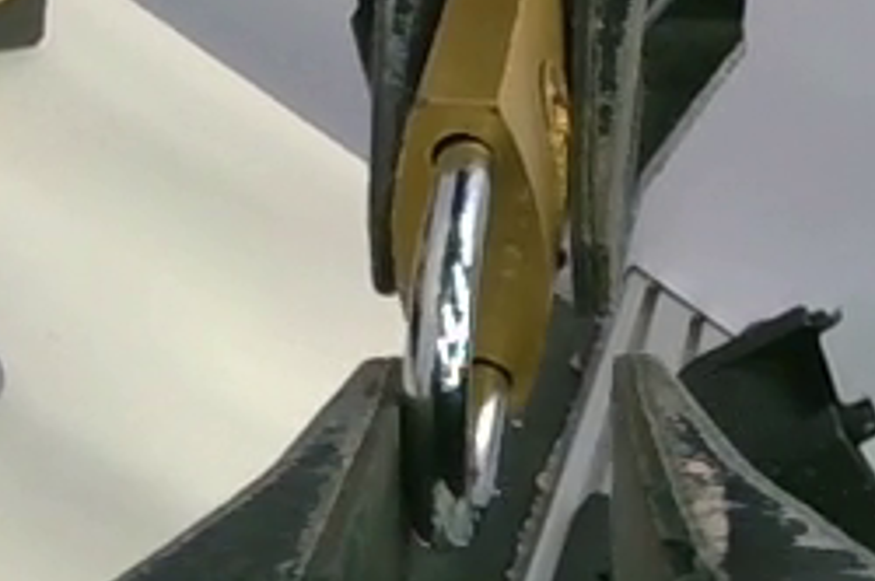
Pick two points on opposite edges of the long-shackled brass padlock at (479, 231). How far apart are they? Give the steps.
Physical size: about 1.9 cm
Edges: (393, 228), (561, 235)
Size in the image = sqrt((561 - 393)^2 + (235 - 228)^2) = 168 px
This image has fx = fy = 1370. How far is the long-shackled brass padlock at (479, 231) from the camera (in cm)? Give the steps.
Distance from the camera = focal length * physical size / size in the image = 1370 * 1.9 / 168 = 15.5 cm
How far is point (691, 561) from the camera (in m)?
0.09
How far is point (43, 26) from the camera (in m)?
0.59
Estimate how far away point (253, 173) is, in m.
0.61
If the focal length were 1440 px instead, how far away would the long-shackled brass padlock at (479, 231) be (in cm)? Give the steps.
Distance from the camera = focal length * physical size / size in the image = 1440 * 1.9 / 168 = 16.3 cm
